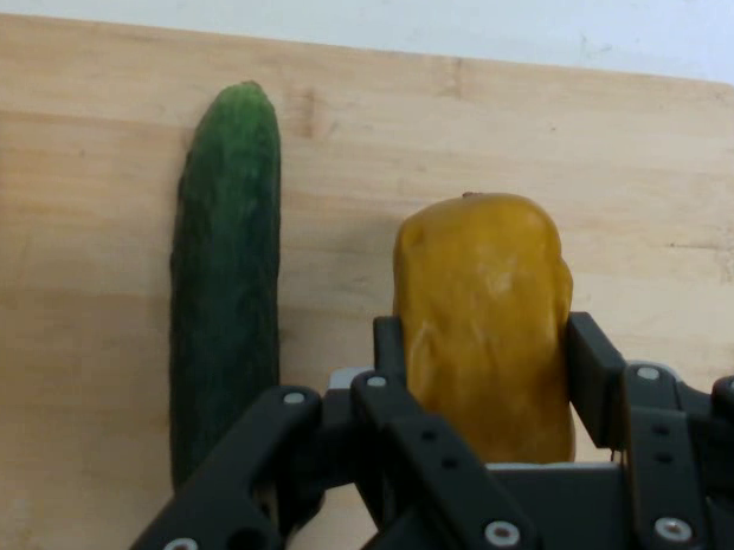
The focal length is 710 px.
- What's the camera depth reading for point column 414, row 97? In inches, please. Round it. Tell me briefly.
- Somewhere near 12 inches.
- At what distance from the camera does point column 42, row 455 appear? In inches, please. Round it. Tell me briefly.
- 10 inches or so.
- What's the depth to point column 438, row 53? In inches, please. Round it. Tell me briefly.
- That's 13 inches.
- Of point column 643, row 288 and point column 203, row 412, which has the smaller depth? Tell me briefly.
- Point column 203, row 412 is in front.
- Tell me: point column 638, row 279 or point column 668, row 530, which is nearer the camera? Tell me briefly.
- The closer one is point column 668, row 530.
